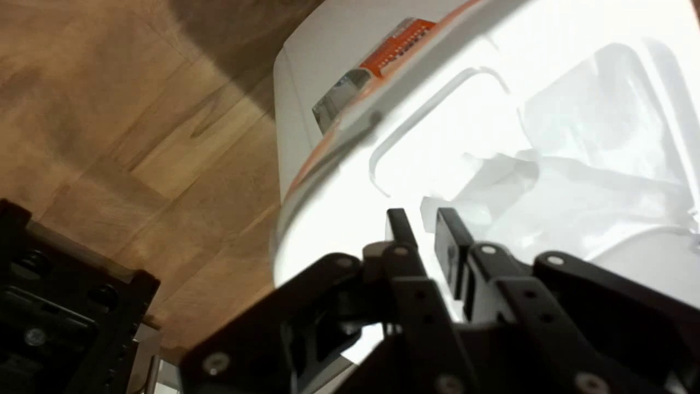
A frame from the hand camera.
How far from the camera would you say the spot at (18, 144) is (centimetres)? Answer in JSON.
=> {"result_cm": 67}
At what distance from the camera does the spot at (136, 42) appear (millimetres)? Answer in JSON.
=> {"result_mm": 638}
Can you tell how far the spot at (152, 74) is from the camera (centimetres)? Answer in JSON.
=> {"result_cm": 67}
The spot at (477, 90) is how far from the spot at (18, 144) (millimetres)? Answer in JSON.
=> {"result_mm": 773}
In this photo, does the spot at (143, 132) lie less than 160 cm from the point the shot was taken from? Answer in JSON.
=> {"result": true}
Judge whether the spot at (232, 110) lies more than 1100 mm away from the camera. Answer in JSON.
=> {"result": false}
